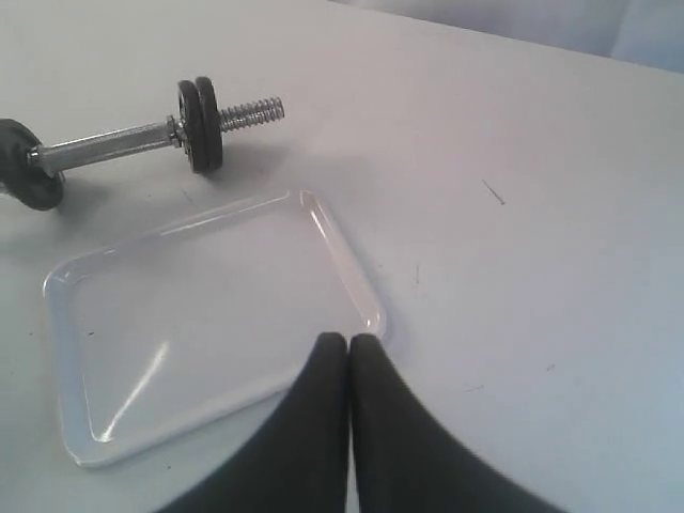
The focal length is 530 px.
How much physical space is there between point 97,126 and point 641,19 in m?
0.659

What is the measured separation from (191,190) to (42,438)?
25.9 cm

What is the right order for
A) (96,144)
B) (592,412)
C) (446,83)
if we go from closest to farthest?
(592,412)
(96,144)
(446,83)

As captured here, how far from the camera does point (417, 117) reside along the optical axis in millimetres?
616

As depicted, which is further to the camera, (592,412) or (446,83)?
(446,83)

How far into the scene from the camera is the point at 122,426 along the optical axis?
16.03 inches

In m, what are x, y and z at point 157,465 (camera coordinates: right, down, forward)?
(-0.135, 0.171, 0.391)

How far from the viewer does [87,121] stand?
624 millimetres

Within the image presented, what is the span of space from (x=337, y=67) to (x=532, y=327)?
1.321 ft

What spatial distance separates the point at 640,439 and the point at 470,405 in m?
0.125

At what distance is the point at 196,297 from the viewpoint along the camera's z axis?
473 millimetres

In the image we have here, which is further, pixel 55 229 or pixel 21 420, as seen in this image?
pixel 55 229

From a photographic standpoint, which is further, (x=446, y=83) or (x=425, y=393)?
(x=446, y=83)

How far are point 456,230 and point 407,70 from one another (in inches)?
10.08

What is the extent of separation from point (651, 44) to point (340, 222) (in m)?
0.465

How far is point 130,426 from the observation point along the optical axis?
407mm

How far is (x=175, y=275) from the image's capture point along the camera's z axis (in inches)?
19.18

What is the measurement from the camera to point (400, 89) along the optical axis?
0.646 metres

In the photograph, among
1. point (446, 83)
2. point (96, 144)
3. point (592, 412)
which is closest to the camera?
point (592, 412)

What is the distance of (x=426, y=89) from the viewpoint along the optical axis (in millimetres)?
646

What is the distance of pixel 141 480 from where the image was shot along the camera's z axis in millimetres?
385

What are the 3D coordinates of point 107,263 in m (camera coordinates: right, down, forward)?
(-0.219, 0.028, 0.498)

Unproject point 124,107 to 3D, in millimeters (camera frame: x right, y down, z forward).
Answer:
(-261, -152, 639)
